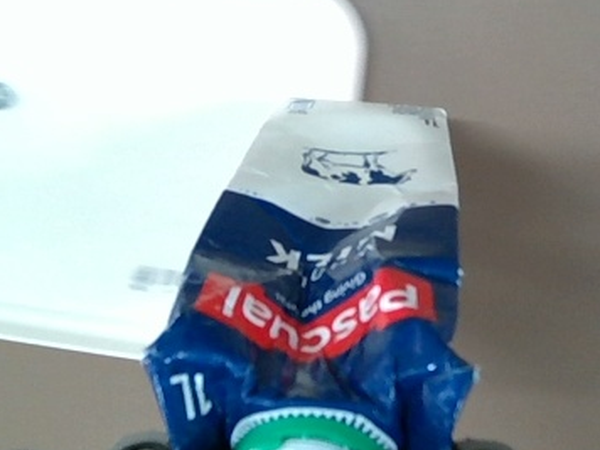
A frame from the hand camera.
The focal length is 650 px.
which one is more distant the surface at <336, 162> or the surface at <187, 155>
the surface at <187, 155>
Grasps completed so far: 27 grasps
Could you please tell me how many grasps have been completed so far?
So far, 27 grasps have been completed.
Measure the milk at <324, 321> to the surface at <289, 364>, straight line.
0.5 inches
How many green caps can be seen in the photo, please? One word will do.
One
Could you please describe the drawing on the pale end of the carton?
It is a dark drawing of a cow with patches, shown upside down.
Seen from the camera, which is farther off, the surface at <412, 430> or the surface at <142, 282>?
the surface at <142, 282>
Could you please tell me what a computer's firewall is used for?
Filtering network traffic
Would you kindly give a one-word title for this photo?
Carton
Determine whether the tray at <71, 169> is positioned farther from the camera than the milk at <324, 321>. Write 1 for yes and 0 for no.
1
